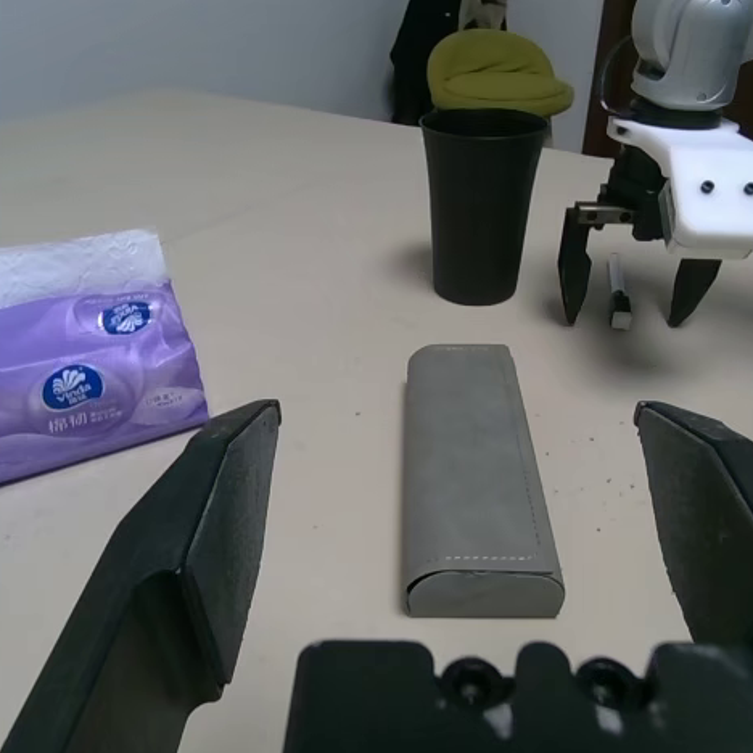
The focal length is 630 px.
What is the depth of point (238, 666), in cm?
22.2
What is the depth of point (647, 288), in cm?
46.5
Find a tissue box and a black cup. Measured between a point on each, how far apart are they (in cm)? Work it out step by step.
Tissue box: pixel (32, 386), depth ≈ 27.8 cm
Black cup: pixel (483, 150), depth ≈ 36.9 cm
Offset in the image plane ≈ 25.2 cm
Depth offset = 36.9 − 27.8 = 9.1 cm
Distance = √(offset in the image plane² + depth offset²) = √(25.2² + 9.1²) = 26.8 cm
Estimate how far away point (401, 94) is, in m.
2.363
